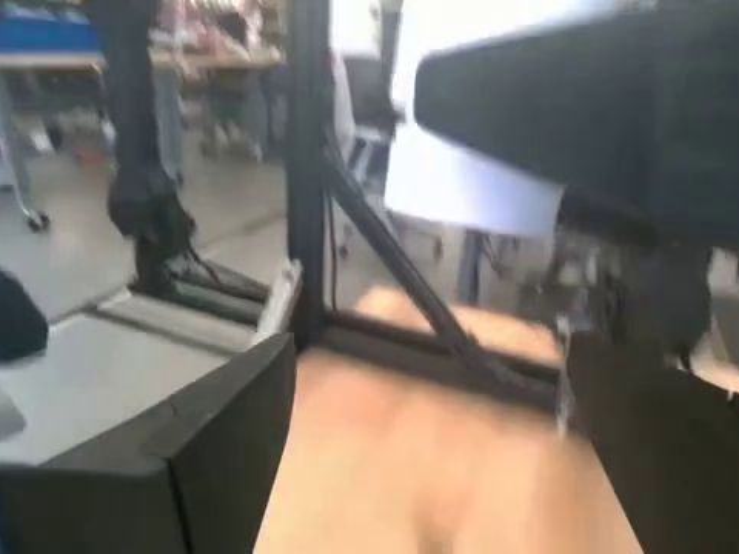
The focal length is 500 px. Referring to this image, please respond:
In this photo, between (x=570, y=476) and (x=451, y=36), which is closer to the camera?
(x=451, y=36)

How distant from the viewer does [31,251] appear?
2.735m

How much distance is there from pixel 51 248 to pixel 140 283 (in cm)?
253.3

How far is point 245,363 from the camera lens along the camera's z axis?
0.283 feet

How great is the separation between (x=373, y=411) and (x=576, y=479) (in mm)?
192

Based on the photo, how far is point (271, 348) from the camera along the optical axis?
9.2cm

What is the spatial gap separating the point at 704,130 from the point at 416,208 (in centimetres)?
5.7

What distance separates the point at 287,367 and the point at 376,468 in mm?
363

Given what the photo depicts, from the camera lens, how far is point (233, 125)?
4.045 meters

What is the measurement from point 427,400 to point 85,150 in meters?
3.996

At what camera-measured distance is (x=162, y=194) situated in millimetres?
620

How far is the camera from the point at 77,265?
2.617m

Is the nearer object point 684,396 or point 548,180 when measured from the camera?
point 684,396

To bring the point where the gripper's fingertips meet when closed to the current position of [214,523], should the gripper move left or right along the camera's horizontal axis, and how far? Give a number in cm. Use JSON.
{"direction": "left", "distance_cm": 3.5}

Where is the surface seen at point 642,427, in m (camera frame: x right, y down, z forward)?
(0.046, 0.025, 0.082)

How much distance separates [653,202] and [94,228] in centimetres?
346.3

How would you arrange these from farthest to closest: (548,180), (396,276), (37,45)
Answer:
(37,45), (396,276), (548,180)

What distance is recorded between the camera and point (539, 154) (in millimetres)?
96

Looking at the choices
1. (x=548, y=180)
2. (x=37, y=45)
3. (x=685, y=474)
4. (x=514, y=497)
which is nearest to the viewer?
(x=685, y=474)

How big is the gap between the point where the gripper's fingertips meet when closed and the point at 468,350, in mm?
425

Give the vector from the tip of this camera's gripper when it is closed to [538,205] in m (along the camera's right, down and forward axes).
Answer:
(0.023, -0.034, 0.002)

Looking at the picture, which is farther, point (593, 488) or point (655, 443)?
point (593, 488)

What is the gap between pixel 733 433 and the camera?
0.210ft

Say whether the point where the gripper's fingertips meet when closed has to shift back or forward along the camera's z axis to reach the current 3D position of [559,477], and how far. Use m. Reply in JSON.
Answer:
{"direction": "forward", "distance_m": 0.313}

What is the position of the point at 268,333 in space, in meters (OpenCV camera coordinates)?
(-0.108, 0.060, 0.546)

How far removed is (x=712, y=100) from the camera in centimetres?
8.6

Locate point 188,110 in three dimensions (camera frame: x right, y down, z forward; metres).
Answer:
(-1.363, -1.262, 3.832)
